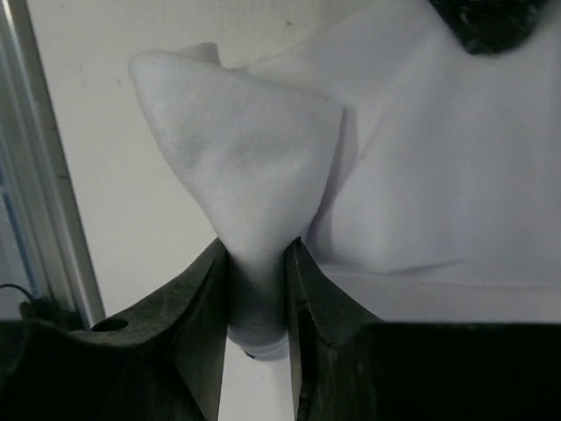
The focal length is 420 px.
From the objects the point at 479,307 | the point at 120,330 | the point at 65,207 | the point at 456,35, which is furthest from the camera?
the point at 65,207

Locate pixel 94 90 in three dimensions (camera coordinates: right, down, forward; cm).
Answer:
(-9.1, -5.9, 20.0)

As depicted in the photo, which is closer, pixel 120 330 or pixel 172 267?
pixel 120 330

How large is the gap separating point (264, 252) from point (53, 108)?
0.167 meters

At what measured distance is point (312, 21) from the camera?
131mm

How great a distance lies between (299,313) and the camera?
0.083 m

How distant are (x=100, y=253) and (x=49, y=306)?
88 mm

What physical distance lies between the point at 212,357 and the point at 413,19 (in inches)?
4.05

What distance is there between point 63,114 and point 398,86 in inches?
7.16

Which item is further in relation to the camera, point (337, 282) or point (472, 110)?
point (337, 282)

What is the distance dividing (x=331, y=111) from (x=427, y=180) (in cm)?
3.6

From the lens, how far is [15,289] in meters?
0.321

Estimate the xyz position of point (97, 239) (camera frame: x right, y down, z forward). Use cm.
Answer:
(-10.7, 1.7, 24.3)

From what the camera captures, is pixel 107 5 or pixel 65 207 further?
pixel 65 207

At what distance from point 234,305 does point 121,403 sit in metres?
0.083

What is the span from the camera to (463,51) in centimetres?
11.1

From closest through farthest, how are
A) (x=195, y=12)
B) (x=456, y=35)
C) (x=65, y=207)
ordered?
(x=456, y=35)
(x=195, y=12)
(x=65, y=207)

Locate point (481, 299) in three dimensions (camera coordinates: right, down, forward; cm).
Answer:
(6.2, 2.8, 13.1)

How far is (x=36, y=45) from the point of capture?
216 millimetres

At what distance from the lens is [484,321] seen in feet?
0.437

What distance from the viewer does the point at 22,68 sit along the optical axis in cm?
22.5

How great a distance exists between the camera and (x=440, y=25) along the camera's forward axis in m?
0.111

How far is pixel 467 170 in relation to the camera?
121 mm
